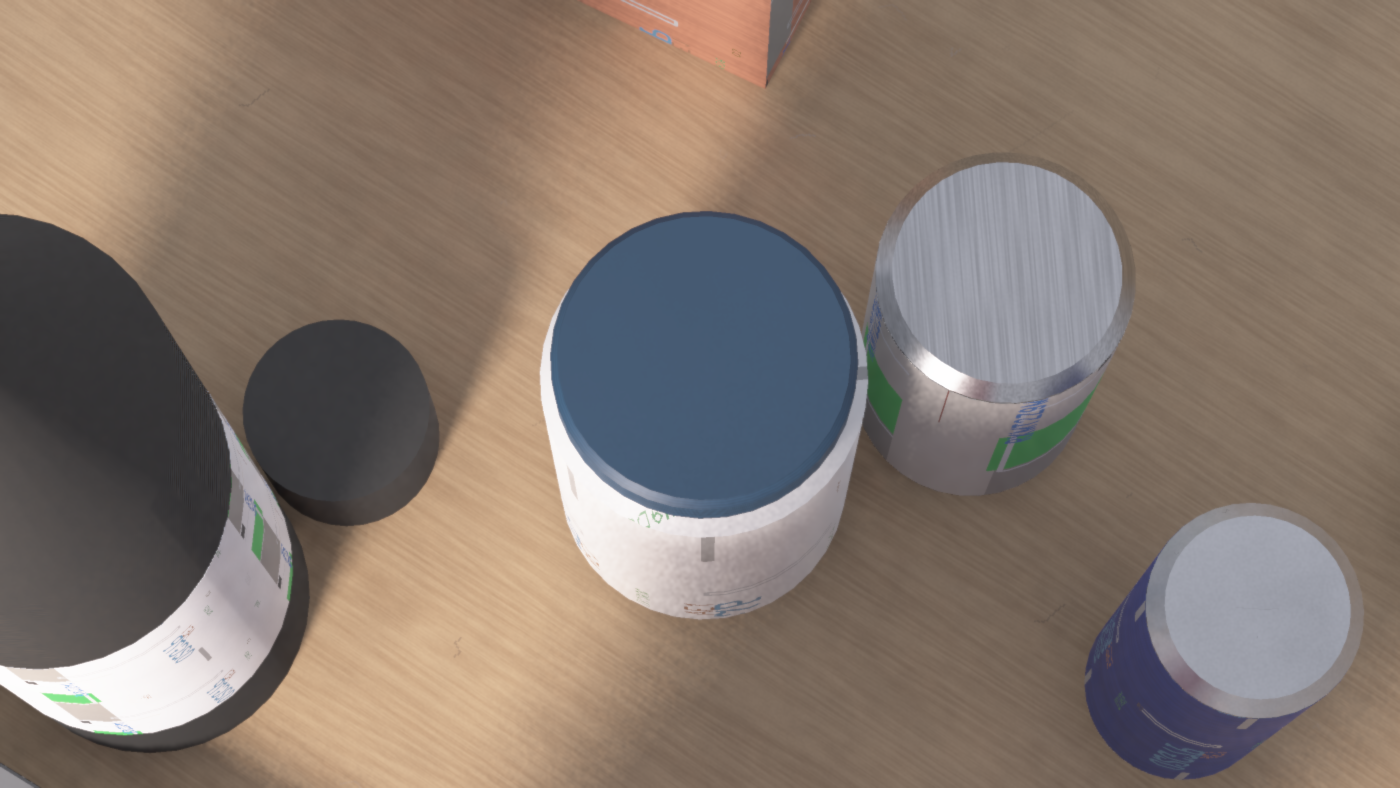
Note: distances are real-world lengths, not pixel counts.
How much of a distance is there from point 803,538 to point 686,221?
0.329 feet

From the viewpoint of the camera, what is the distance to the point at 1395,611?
90.0cm

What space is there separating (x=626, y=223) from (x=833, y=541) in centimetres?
11.2

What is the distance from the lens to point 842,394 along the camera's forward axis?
0.765m

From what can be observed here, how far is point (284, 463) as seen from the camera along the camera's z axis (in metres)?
0.874

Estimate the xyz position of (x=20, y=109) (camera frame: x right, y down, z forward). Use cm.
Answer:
(-20.1, -8.4, 93.5)

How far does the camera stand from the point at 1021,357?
2.597ft

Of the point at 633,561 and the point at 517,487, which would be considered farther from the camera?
the point at 517,487

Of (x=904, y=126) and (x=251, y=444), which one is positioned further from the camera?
(x=904, y=126)

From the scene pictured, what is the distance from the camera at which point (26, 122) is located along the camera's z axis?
3.066 feet

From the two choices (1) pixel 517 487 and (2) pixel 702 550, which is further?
(1) pixel 517 487

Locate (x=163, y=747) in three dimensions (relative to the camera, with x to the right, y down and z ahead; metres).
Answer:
(-0.150, 0.099, 0.882)

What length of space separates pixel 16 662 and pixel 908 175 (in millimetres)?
323

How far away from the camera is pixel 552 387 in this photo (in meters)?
0.783

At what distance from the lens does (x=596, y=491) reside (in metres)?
0.778

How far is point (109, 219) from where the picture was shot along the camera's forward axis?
0.927m

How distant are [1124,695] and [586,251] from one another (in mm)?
212
